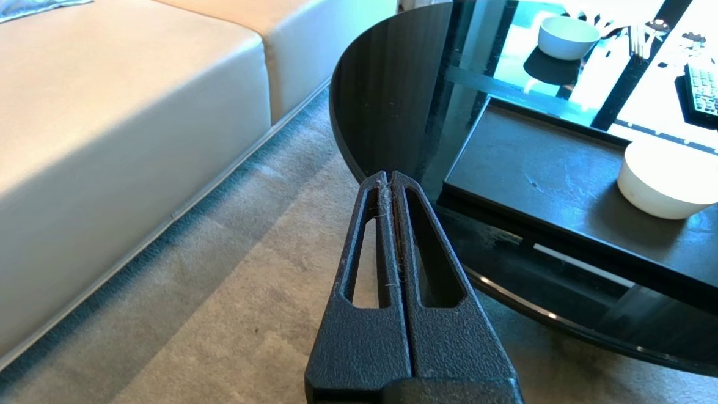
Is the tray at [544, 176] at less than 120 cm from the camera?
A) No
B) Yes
B) Yes
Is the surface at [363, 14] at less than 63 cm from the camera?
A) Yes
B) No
B) No
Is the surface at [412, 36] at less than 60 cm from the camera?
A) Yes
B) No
B) No
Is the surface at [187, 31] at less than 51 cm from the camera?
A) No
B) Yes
A) No
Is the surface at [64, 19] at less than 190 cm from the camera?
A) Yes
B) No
A) Yes
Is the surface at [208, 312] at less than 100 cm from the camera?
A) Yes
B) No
A) Yes
